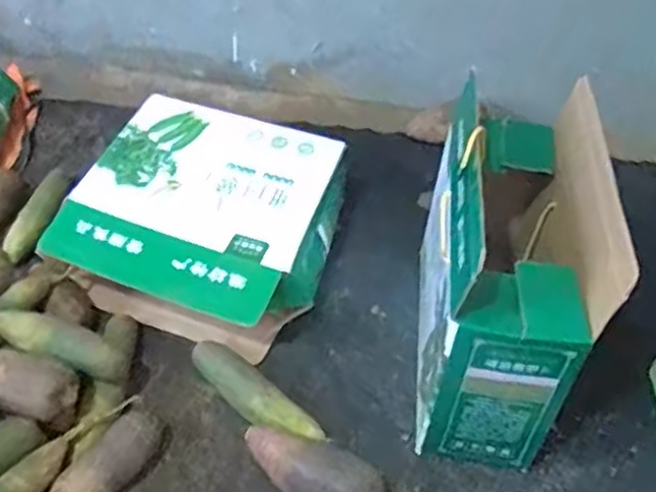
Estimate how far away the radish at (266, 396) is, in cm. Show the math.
Edges: (202, 341), (318, 440)
Actual span ≈ 19.9 cm
Apparent span = √((318 − 202)² + (440 − 341)²) = 153 px
Focal length ≈ 700 px
Depth = focal length × actual span ÷ apparent span = 700 × 19.9 ÷ 153 = 91.0 cm
